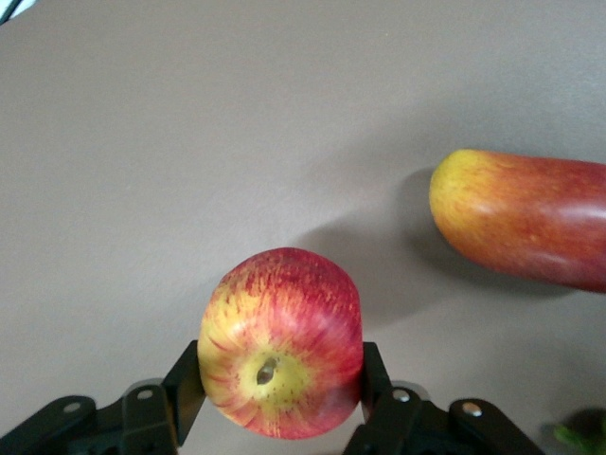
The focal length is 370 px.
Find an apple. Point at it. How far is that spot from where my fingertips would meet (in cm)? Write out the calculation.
Where the fingertips would meet: at (282, 370), depth ≈ 16.4 cm
Apple: at (280, 343), depth ≈ 13.0 cm
Forward = object depth - fingertip depth = 13.0 - 16.4 = -3.4 cm
Right of the fingertips ≈ 0.1 cm
Down from the fingertips ≈ -2.2 cm
Total distance = √(forward² + right² + down²) = √((-3.4)² + 0.1² + (-2.2)²) = 4.1 cm
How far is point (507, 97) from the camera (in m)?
0.217
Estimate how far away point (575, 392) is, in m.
0.224
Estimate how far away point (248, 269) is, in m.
0.146
